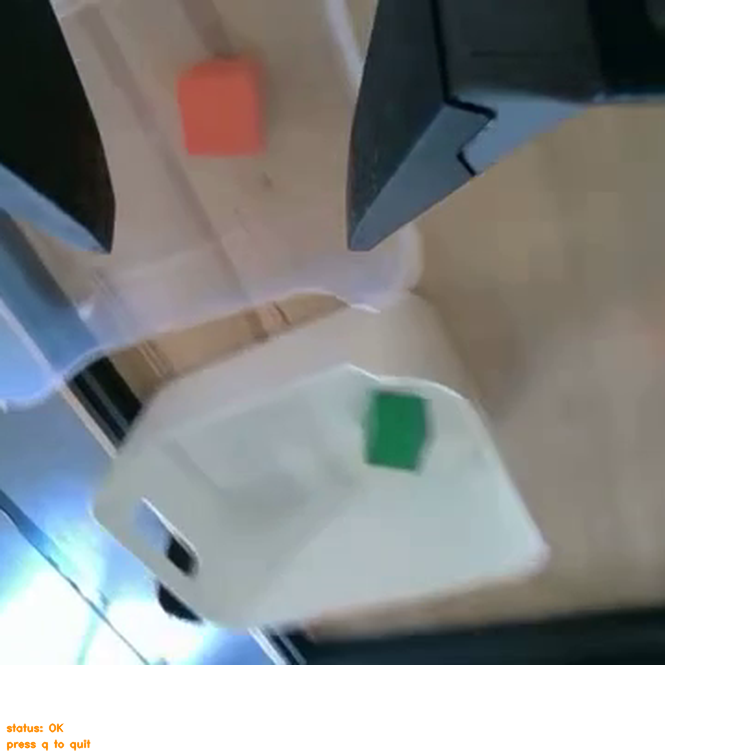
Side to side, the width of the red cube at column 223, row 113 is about 3.3 cm.
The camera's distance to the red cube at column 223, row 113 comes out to 23.0 cm.
